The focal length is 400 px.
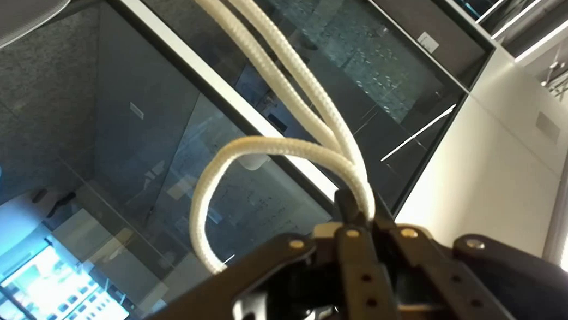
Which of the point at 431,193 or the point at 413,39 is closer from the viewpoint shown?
the point at 431,193

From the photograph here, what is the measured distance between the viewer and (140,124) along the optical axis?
11.245ft

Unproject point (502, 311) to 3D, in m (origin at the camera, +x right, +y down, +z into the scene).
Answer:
(0.047, 0.032, 0.085)

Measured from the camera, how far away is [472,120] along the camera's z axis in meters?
3.680

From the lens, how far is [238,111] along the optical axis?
2.663 meters

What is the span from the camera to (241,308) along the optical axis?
9.6 cm

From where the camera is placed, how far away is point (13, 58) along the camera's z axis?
2.485m

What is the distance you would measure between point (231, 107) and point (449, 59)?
2774 millimetres

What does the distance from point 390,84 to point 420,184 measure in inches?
50.93

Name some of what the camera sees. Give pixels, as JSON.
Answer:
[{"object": "pale braided rope", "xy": [279, 79]}]

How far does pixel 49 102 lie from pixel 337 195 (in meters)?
3.426

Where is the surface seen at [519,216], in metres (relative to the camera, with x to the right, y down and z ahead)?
(1.979, 0.474, 3.350)

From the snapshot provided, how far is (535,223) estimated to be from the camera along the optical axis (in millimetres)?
3398

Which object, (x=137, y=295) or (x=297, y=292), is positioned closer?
(x=297, y=292)

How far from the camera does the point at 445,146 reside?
11.031 ft

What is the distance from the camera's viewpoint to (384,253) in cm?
13.7

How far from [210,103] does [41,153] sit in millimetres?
1715

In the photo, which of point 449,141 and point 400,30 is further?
point 400,30
